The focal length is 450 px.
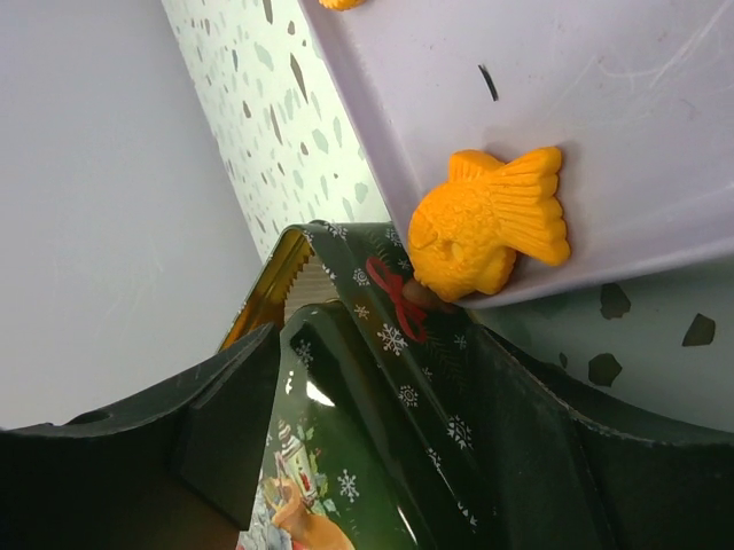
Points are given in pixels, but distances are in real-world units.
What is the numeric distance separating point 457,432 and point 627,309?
5.5cm

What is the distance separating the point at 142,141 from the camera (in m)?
0.574

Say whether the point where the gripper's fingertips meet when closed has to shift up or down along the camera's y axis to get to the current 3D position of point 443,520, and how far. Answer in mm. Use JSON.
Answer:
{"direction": "down", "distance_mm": 43}

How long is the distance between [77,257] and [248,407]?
0.542 metres

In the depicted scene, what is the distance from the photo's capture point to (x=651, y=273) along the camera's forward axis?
0.100 meters

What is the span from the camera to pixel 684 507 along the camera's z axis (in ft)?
0.164

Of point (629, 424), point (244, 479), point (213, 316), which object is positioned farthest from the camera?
point (213, 316)

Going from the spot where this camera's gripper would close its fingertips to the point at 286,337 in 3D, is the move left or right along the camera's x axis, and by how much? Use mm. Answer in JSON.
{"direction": "left", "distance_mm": 30}

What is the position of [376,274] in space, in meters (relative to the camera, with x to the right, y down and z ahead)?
(0.000, -0.003, 0.150)

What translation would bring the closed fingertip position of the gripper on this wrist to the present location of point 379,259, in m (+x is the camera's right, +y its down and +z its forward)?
(0.002, -0.026, 0.006)

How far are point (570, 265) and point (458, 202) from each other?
34 millimetres

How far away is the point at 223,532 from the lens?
0.315 ft

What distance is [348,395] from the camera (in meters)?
0.133

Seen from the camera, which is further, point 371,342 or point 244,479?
point 371,342

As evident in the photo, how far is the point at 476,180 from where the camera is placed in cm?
11.9

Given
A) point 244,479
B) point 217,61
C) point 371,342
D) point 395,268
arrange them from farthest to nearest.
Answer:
point 217,61 → point 395,268 → point 371,342 → point 244,479

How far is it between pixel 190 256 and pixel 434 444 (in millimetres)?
540

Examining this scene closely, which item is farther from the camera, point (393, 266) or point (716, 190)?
point (393, 266)

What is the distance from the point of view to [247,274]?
0.616 m

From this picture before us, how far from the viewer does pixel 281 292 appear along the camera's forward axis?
181 mm

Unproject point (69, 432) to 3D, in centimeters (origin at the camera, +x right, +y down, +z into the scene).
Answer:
(-4.0, 2.0, 5.8)

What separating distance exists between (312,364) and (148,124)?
1.840 feet

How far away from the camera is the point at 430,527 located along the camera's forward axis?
4.46 inches

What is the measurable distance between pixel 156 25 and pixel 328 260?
0.613 meters

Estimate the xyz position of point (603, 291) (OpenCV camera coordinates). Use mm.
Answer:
(58, 2, 115)

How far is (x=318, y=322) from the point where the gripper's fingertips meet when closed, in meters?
0.019

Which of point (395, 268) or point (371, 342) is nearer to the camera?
point (371, 342)
